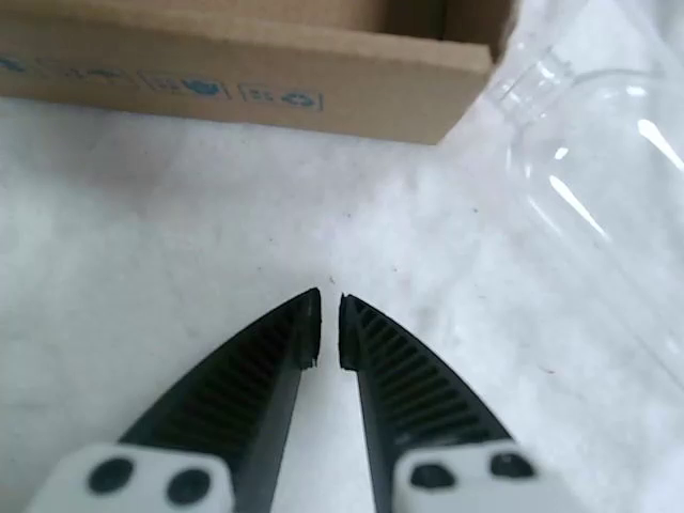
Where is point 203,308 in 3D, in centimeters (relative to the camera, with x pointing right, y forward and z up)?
(-4.7, 15.1, -1.6)

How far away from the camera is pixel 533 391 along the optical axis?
15.7cm

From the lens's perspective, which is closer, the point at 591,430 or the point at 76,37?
the point at 76,37

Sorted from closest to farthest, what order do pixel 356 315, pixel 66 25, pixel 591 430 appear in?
pixel 66 25 → pixel 356 315 → pixel 591 430

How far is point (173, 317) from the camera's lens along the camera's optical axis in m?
0.152

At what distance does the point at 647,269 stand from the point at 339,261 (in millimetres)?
103

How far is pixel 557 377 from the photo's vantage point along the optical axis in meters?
0.157

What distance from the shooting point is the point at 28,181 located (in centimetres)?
15.6

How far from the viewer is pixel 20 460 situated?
149mm

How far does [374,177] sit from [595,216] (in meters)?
0.075

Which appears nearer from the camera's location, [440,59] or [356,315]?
[440,59]

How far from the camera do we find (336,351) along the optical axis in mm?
157

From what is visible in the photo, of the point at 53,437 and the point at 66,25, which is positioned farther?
the point at 53,437

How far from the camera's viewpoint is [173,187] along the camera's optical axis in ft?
0.519

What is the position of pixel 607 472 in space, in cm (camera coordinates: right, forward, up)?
(8.2, 15.5, -6.9)

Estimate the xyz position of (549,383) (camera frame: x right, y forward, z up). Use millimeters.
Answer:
(64, 157, -41)

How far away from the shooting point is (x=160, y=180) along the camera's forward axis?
158mm

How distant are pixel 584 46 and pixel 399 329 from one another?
116 millimetres

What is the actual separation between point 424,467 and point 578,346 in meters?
0.101

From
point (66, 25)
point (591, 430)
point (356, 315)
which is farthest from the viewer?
point (591, 430)

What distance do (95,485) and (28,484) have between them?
103mm

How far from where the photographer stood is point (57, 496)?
0.070m

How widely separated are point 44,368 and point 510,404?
0.486 feet
